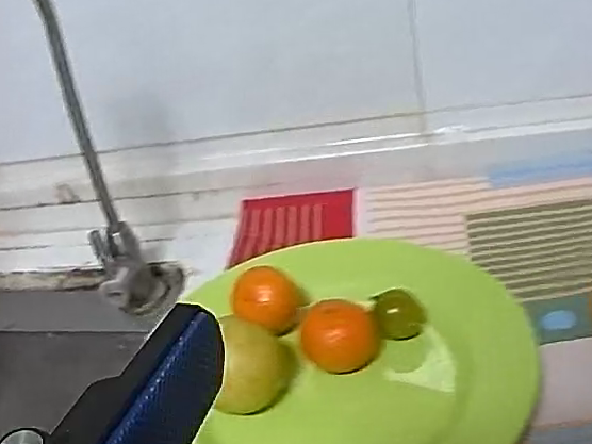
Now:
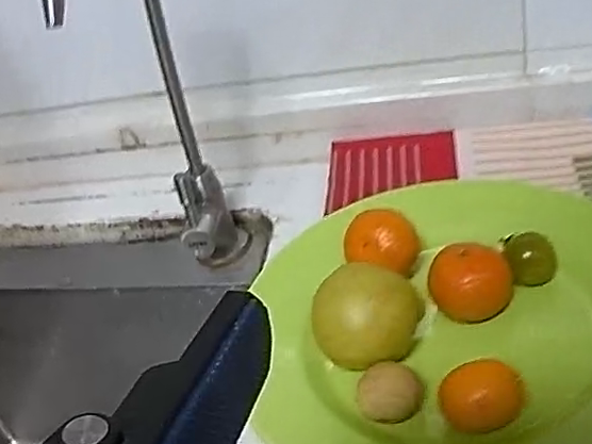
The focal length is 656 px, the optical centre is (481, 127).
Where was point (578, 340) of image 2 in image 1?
[433, 392]
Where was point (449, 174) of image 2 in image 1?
[346, 231]
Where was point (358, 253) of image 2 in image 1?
[240, 308]
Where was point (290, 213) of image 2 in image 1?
[203, 266]
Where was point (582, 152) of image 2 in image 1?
[475, 210]
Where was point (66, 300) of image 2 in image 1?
[8, 341]
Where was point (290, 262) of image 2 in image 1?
hidden
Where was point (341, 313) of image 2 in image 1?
hidden
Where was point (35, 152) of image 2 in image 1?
out of view
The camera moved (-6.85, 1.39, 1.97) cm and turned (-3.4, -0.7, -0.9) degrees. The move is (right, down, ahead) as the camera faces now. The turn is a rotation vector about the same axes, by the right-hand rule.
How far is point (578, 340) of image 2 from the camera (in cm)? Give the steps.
In image 1: (433, 392)
Lens distortion: too large to triangulate
Depth ≈ 30.2 cm
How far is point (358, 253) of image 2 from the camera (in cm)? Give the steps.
In image 1: (240, 308)
Lens distortion: too large to triangulate
Depth ≈ 32.9 cm
